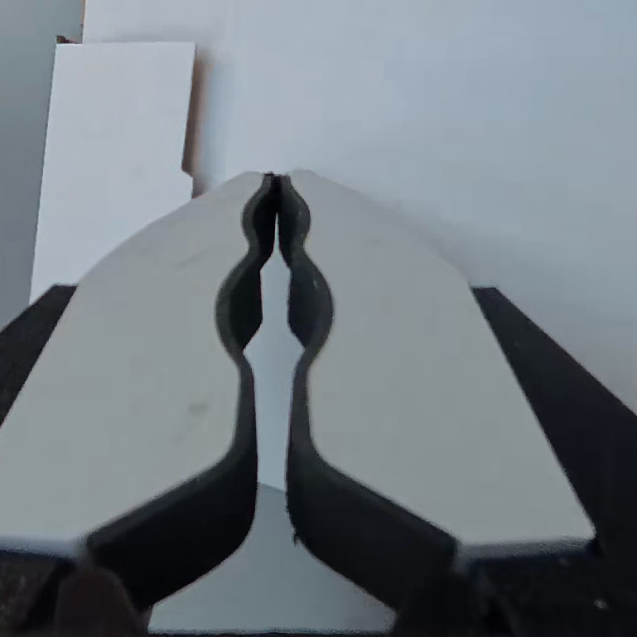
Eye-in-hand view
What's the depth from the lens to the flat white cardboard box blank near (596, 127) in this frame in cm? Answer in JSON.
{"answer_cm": 12.3}
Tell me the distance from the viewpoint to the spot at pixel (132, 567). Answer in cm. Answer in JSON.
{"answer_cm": 6.9}
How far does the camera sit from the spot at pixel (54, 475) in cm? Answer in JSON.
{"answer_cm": 7.0}
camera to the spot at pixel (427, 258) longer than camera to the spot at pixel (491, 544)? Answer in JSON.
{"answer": true}
